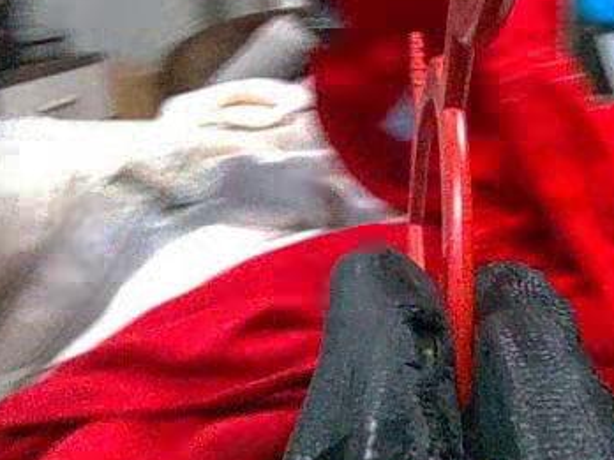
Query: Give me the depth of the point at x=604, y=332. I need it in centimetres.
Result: 25.4 cm.
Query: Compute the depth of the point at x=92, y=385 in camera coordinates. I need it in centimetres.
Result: Somewhere near 24.2 cm.
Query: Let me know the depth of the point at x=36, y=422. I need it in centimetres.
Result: The point at x=36, y=422 sits about 23.7 cm away.
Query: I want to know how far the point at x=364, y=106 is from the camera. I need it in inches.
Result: Somewhere near 14.0 in.
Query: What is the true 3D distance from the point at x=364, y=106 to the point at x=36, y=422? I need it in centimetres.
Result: It's about 20.4 cm.
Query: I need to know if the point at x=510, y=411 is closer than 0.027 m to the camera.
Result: No.
